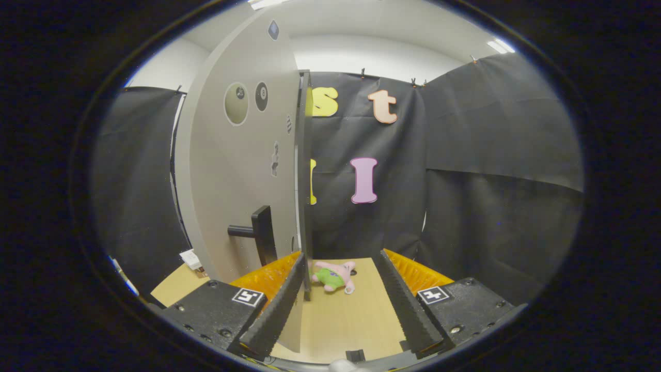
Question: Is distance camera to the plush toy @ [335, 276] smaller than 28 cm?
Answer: no

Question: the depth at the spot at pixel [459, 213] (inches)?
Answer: Around 27.3 in.

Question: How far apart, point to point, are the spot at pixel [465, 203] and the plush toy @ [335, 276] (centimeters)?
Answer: About 72.2 cm, straight-line.

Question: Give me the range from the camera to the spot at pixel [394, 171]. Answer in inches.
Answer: Approximately 37.0 in.

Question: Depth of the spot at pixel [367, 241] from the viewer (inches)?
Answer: Depth: 39.2 in.

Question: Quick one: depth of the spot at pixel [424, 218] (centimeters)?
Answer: Roughly 94.6 cm.

